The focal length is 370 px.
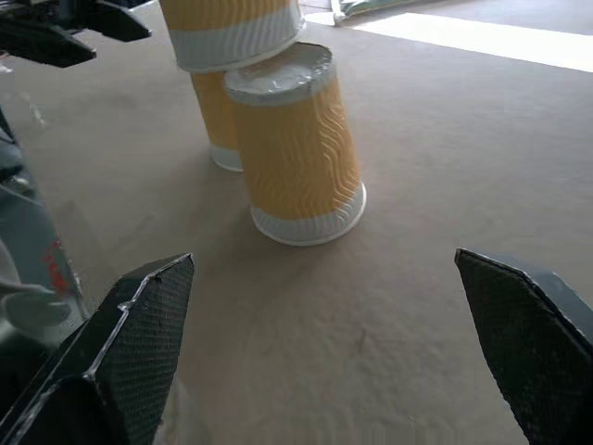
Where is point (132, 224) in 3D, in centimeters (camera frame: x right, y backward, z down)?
(-10.5, -24.3, 0.2)

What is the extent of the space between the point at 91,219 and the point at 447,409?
0.24m

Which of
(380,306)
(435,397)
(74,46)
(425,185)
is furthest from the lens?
(74,46)

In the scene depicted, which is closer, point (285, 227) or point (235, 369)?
point (235, 369)

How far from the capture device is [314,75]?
0.485 ft

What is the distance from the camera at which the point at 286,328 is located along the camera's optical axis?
0.17m

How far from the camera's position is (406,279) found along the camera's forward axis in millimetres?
169

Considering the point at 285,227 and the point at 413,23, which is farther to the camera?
the point at 413,23

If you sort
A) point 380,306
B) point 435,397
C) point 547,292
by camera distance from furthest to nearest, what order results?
point 380,306, point 435,397, point 547,292

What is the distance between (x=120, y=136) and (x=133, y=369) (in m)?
0.31

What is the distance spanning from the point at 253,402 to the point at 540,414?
0.11 metres

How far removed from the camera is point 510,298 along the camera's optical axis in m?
0.08

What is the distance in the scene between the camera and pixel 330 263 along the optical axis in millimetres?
187

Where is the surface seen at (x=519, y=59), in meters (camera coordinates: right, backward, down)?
(0.175, -0.274, -0.123)

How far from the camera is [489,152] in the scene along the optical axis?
214 mm

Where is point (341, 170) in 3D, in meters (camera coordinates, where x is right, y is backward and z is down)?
(0.025, -0.178, -0.025)

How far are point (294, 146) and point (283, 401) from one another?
0.348 feet

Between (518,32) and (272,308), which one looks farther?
(518,32)

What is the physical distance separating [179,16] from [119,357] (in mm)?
158

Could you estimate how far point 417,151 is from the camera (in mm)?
231

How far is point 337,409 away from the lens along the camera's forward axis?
5.38 inches

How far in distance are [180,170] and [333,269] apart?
0.15 m

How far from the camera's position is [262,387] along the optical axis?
149 mm
